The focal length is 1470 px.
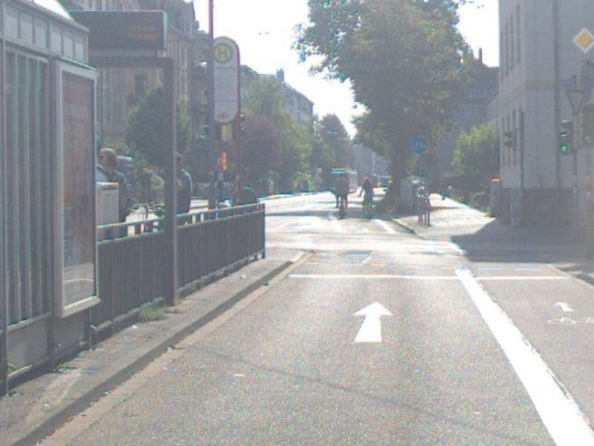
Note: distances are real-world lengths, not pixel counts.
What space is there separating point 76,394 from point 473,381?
2.98 m

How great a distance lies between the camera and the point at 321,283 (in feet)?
76.2

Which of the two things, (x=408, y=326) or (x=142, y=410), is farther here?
(x=408, y=326)

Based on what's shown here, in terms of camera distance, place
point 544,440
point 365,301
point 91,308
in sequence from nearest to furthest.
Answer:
point 544,440, point 91,308, point 365,301

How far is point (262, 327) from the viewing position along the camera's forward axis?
1602cm

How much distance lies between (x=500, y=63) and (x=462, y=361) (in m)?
42.6

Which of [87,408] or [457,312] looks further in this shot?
[457,312]

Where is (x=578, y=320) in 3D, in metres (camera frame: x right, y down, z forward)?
(3.16, 1.06, 16.41)

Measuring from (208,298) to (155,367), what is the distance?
6.20 m

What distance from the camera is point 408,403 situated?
33.6 feet

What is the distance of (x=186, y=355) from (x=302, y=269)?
44.9 ft

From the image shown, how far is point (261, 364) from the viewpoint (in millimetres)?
12748

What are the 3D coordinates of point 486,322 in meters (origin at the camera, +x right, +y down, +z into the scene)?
(2.11, 1.06, 16.30)

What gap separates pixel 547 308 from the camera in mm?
18023

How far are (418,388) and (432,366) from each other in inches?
48.7

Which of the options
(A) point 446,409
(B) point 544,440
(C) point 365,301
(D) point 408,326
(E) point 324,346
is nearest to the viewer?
(B) point 544,440

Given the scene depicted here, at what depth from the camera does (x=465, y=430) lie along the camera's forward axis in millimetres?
9045

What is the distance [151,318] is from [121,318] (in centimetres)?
120

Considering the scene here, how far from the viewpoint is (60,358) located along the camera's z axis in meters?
11.6

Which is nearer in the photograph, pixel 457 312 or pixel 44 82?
pixel 44 82

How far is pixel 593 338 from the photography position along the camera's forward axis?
47.3 ft

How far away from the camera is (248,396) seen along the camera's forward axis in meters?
10.8

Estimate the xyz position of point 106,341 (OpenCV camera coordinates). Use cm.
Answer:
(-169, 101, 1364)
